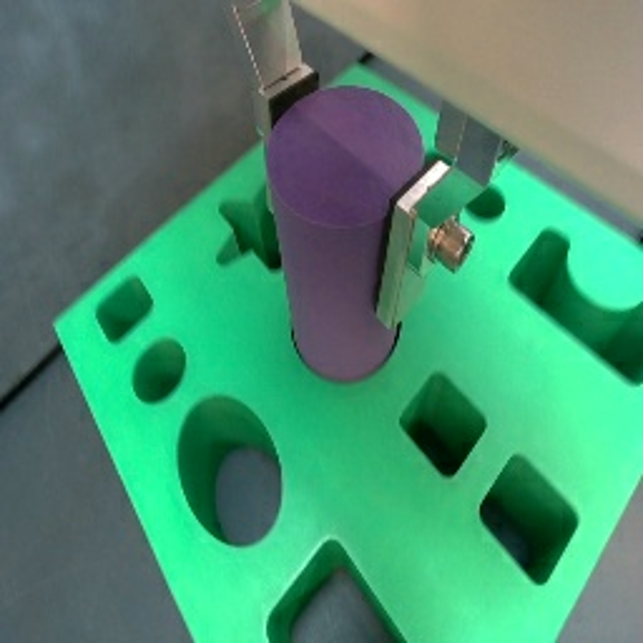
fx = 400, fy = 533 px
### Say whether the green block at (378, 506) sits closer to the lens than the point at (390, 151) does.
no

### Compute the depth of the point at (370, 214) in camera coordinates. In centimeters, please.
approximately 10.7 centimeters

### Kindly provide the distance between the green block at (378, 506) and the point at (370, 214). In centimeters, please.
approximately 8.4 centimeters

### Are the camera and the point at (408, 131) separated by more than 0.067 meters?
yes

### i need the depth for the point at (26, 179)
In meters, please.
approximately 0.239 meters

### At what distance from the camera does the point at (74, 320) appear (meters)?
approximately 0.203 meters

